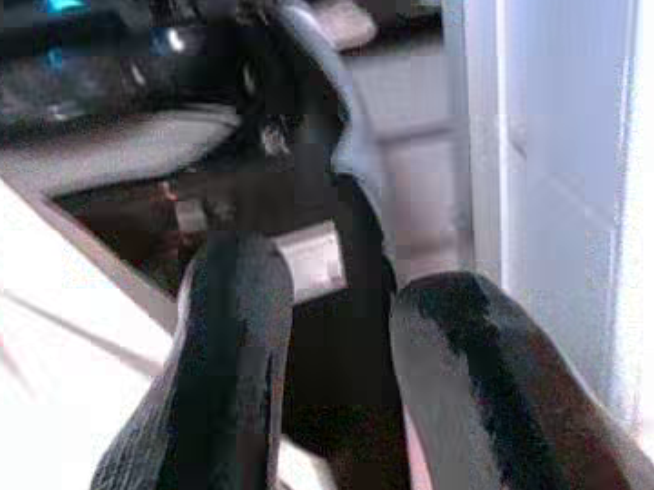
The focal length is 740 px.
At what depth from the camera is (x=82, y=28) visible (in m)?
0.817

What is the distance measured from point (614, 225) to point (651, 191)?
0.032 metres

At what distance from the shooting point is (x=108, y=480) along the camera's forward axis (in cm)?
6.2

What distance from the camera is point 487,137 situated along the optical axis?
1.413ft

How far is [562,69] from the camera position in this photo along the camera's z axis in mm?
348

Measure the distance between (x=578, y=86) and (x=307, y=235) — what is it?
0.692ft

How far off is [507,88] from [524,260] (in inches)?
4.10

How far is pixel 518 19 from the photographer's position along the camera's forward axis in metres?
0.381

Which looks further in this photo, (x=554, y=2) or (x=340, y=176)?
(x=340, y=176)

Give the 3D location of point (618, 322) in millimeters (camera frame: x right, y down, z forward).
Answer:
(135, 36, 347)

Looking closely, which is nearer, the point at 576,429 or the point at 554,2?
the point at 576,429

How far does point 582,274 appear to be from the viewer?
0.375 metres

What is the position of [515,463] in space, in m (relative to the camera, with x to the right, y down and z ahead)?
(0.016, 0.019, 0.063)

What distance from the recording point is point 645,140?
0.296 meters

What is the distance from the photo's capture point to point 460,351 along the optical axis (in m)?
0.076

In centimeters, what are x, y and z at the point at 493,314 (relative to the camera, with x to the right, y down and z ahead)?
(1.8, 0.8, 8.2)

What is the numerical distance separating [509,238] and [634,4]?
0.193 meters

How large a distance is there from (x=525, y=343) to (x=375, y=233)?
42.6 centimetres

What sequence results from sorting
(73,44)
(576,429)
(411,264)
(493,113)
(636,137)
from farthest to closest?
1. (73,44)
2. (411,264)
3. (493,113)
4. (636,137)
5. (576,429)

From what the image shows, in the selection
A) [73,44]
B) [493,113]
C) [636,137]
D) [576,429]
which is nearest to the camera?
[576,429]

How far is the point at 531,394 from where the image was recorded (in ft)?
0.224

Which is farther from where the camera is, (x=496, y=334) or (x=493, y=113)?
(x=493, y=113)
